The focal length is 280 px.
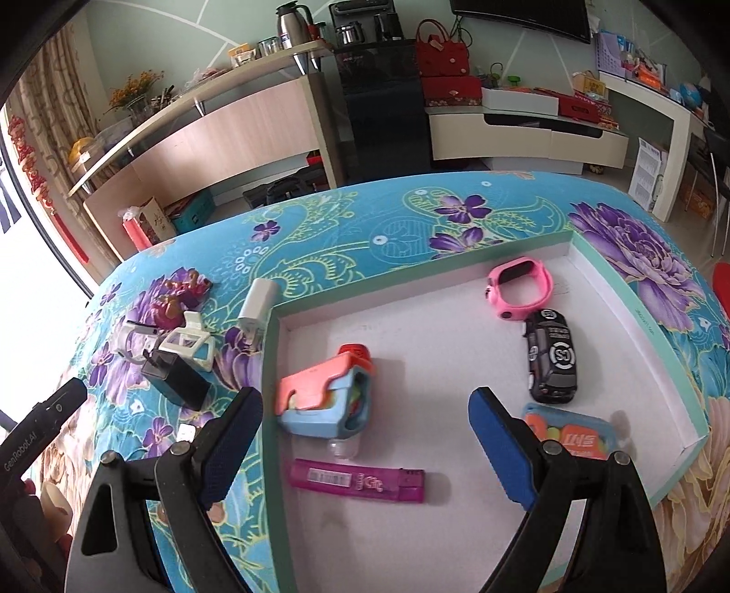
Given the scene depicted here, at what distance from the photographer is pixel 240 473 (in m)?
0.162

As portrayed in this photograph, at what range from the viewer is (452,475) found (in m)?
0.139

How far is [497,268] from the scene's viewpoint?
210 mm

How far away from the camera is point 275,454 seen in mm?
152

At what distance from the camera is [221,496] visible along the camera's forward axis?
0.065m

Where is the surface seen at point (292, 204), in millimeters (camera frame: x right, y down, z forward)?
(-103, -157, 371)

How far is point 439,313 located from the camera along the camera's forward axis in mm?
217

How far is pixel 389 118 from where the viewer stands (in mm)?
967

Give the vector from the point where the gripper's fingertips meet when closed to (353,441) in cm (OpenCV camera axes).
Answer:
(-0.7, 3.8, 2.3)

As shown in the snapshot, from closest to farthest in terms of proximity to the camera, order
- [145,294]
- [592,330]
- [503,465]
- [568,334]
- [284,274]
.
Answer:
[503,465] → [568,334] → [592,330] → [284,274] → [145,294]

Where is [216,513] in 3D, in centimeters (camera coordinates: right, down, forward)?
(-10.6, 14.4, 14.2)

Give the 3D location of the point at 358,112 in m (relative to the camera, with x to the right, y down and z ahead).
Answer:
(-0.022, -0.837, 0.948)

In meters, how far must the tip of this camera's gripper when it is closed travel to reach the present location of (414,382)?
0.065

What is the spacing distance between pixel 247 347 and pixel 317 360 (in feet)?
0.249

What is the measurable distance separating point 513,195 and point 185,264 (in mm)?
467

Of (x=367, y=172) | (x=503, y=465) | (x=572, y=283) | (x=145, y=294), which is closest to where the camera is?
(x=503, y=465)

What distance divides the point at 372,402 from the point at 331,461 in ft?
0.159

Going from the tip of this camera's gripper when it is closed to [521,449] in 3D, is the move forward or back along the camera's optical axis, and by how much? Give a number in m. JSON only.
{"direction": "back", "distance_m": 0.062}

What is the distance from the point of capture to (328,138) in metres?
0.890

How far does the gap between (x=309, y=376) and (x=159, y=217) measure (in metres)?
1.532

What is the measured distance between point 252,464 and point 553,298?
10.67 inches

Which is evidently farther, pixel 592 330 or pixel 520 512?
pixel 592 330

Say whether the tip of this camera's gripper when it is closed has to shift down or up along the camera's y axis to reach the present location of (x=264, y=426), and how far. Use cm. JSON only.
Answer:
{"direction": "down", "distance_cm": 3.4}

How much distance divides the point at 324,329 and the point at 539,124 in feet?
4.864

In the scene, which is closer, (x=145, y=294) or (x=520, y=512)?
(x=520, y=512)

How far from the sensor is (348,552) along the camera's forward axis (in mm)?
120
